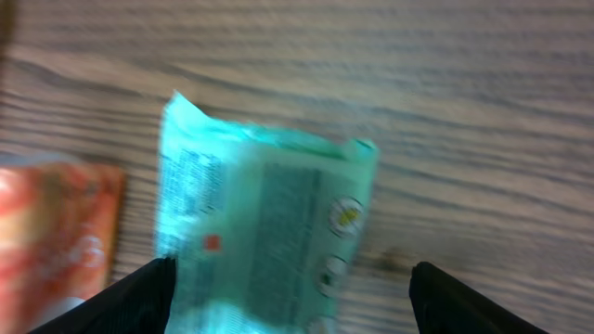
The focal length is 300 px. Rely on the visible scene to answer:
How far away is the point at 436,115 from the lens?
12.0 centimetres

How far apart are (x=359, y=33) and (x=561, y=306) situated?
0.13 metres

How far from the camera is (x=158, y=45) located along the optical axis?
5.02 inches

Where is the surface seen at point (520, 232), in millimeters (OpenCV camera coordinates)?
(89, 26, 117)

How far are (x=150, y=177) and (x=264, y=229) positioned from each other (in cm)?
6.0

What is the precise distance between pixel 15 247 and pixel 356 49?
0.427 ft

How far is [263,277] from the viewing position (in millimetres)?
101

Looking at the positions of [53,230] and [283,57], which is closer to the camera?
[53,230]

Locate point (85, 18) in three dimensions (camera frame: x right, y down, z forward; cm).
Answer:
(-9.1, -6.4, 13.0)

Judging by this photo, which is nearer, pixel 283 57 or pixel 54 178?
pixel 54 178

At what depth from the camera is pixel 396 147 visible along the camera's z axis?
0.396 ft

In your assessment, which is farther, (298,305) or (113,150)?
(113,150)

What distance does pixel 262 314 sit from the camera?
10.2cm

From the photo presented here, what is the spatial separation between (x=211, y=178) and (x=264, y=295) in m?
0.04

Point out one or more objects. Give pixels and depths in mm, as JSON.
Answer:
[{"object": "teal packet", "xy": [264, 231], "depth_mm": 99}]

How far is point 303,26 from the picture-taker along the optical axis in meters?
0.12

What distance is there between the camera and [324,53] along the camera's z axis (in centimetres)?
12.3

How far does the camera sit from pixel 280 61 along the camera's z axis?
12.4 cm
